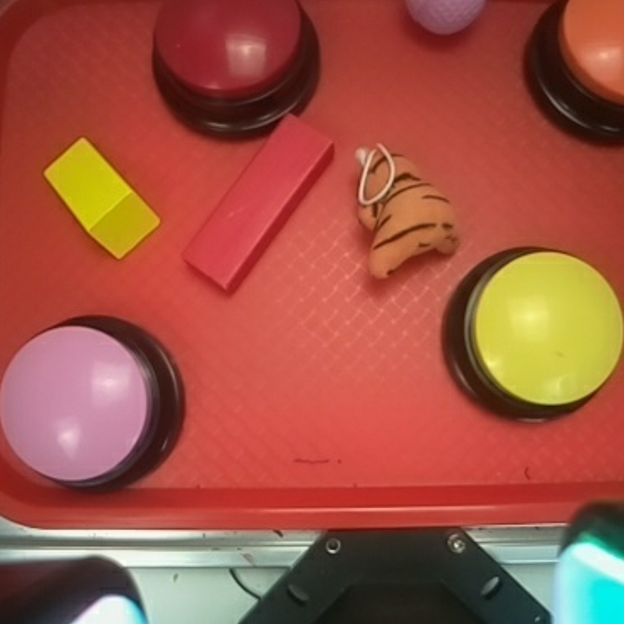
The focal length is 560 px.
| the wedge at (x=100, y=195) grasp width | 2.9 centimetres |
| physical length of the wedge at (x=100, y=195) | 6.1 centimetres |
